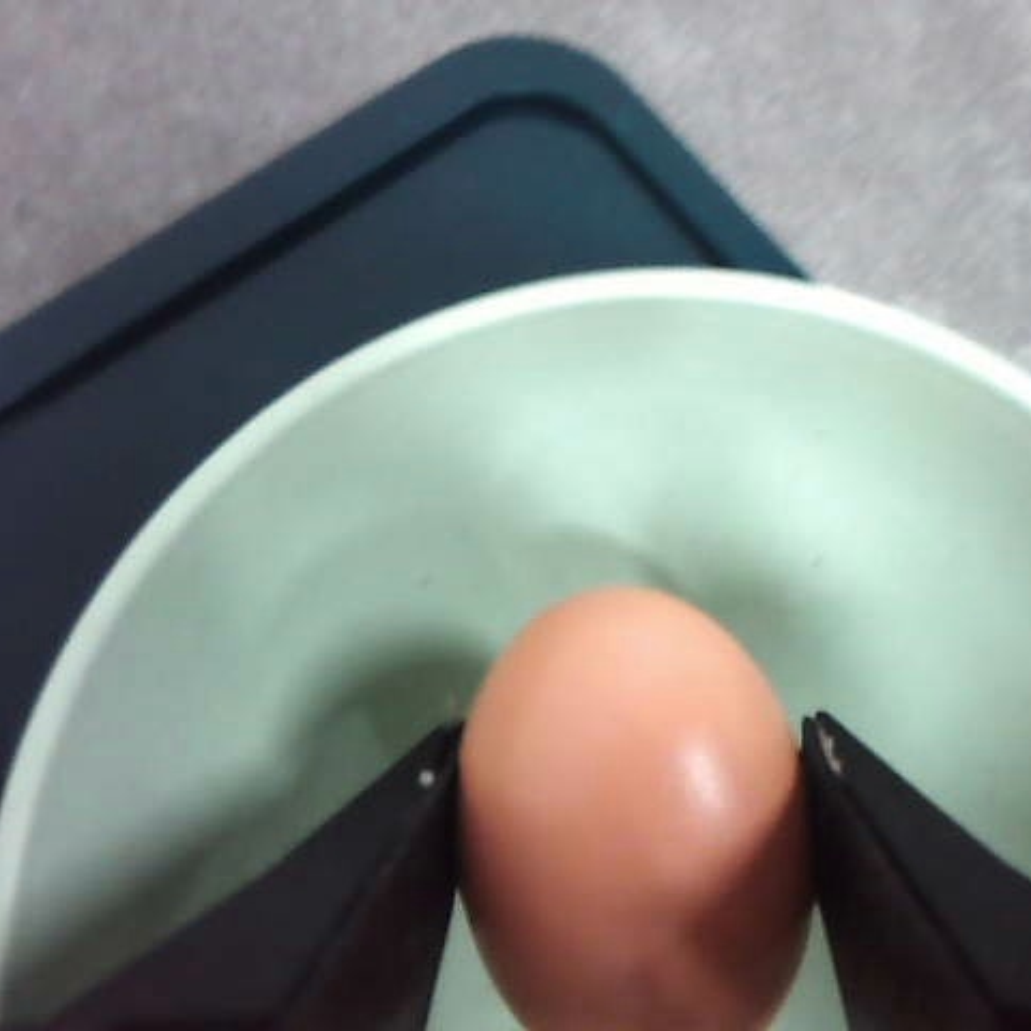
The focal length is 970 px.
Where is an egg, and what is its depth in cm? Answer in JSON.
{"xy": [632, 815], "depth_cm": 9.5}
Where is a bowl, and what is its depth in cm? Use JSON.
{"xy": [948, 568], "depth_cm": 13.4}
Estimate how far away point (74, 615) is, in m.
0.155
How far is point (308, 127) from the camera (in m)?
0.187
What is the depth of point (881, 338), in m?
0.116
